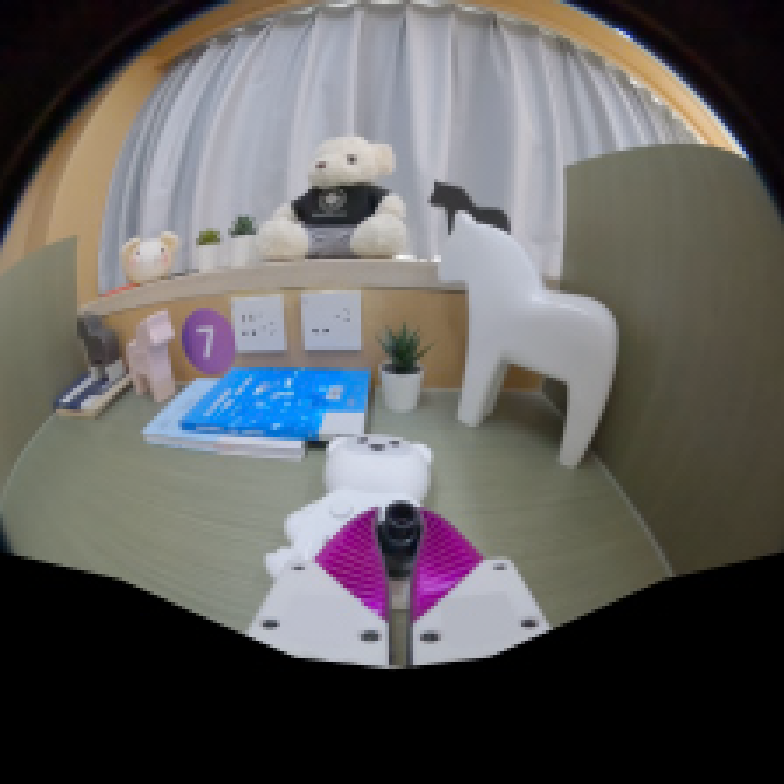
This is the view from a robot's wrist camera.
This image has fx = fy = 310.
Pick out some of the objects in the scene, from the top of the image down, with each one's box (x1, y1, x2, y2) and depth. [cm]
- small plush toy: [256, 136, 406, 262]; 42.4 cm
- white horse statue: [438, 214, 620, 469]; 26.1 cm
- green potted plant: [228, 214, 259, 270]; 45.1 cm
- green potted plant: [196, 228, 220, 273]; 48.9 cm
- white wall socket: [301, 290, 360, 350]; 42.1 cm
- white wall socket: [231, 294, 287, 354]; 42.4 cm
- purple round sign: [182, 308, 234, 374]; 43.8 cm
- pink horse figurine: [126, 312, 175, 402]; 37.3 cm
- green potted plant: [378, 322, 430, 413]; 38.8 cm
- blue book: [182, 368, 371, 441]; 36.5 cm
- blue book: [144, 378, 304, 458]; 31.8 cm
- white teddy bear: [266, 434, 430, 578]; 22.1 cm
- white bear figurine: [322, 434, 430, 500]; 22.5 cm

